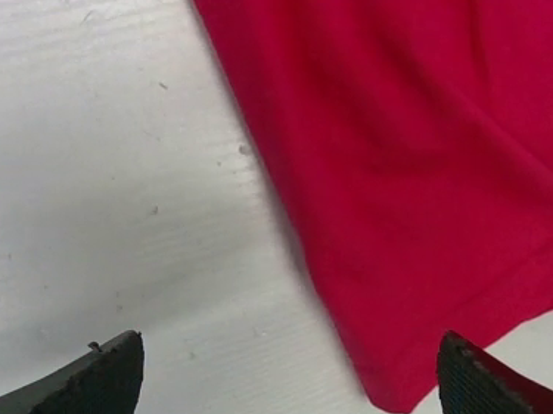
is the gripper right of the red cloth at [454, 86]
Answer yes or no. No
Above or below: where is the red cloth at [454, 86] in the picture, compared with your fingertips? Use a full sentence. In the picture, the red cloth at [454, 86] is above the fingertips.
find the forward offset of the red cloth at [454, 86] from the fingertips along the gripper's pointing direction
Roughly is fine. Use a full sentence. Moving straight along its axis, the tool tip reaches the level of the red cloth at [454, 86] after 114 mm.
